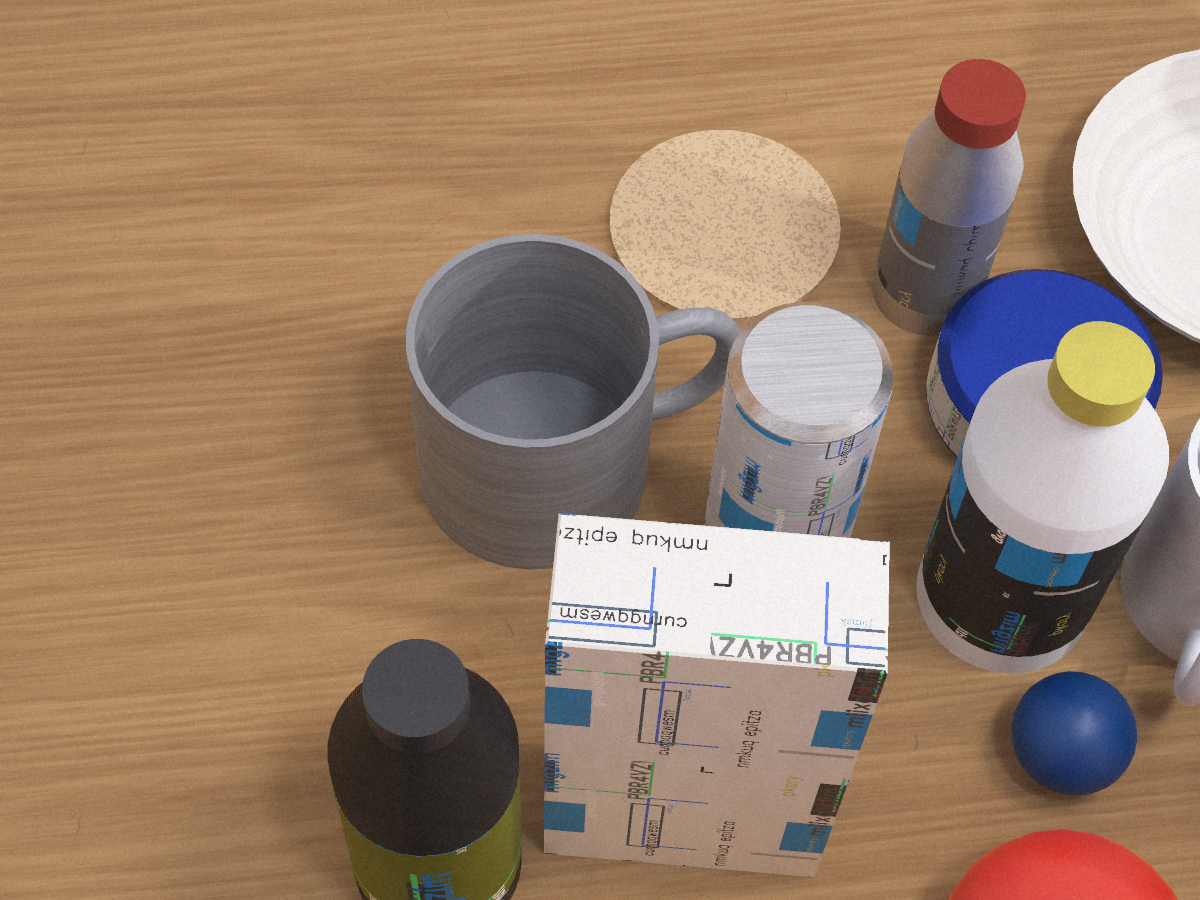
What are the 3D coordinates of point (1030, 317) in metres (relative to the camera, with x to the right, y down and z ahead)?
(0.164, -0.050, 0.792)

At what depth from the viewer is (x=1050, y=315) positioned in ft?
2.60

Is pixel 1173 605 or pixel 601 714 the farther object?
pixel 1173 605

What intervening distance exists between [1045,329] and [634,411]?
0.18m

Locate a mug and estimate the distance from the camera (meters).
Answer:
[541, 376], 0.810 meters

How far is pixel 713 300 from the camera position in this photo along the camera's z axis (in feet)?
2.72

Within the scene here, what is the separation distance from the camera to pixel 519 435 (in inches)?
31.37

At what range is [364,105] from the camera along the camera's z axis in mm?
879

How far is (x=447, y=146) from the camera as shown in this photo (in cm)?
87.0

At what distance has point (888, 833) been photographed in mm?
726

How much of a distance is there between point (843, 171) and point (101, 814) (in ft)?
1.29

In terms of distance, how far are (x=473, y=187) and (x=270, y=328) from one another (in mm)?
105

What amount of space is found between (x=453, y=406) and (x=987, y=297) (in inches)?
8.22

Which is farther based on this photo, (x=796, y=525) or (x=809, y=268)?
(x=809, y=268)

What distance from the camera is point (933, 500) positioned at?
31.18 inches

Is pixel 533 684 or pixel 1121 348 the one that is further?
pixel 533 684

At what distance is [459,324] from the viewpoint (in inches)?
30.02

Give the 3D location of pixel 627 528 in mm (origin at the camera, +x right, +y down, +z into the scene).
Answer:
(8, 22, 584)
